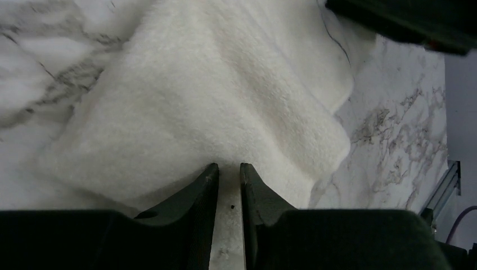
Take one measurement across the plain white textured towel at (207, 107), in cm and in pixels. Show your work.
Physical size ~ 15.3 cm
Opposite edges: (124, 45), (312, 186)
Size in the image = sqrt((312 - 124)**2 + (186 - 45)**2) = 235 px
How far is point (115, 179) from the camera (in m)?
0.115
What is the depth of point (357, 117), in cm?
27.2
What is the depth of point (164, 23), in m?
0.119
